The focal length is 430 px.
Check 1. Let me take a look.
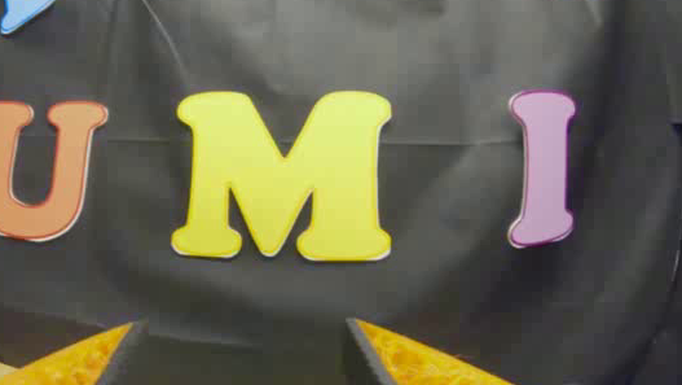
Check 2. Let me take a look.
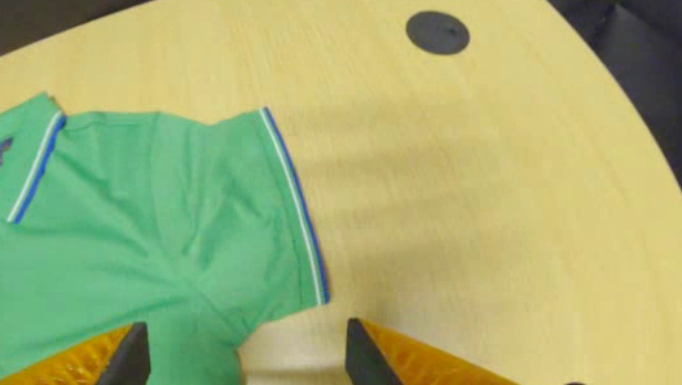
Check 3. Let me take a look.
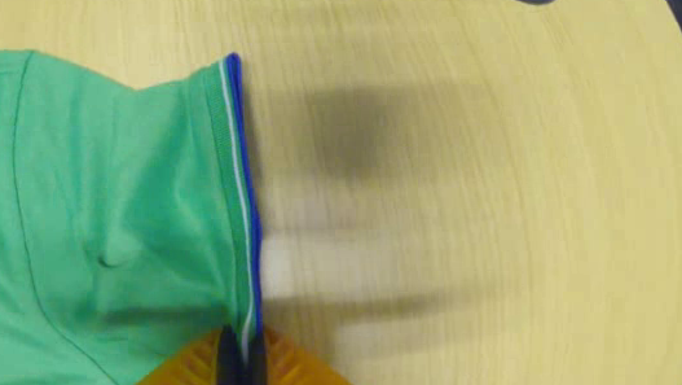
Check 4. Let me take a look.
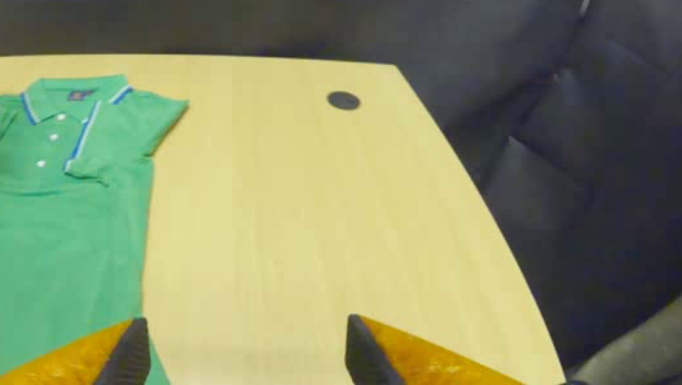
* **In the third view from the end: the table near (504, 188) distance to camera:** 26.1 centimetres
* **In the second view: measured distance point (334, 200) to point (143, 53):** 23.1 centimetres
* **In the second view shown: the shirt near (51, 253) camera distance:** 23.4 centimetres
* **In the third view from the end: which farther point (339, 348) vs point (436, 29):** Point (436, 29)
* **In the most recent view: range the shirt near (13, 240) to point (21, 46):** 51.7 centimetres
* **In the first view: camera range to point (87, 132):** 62.3 centimetres
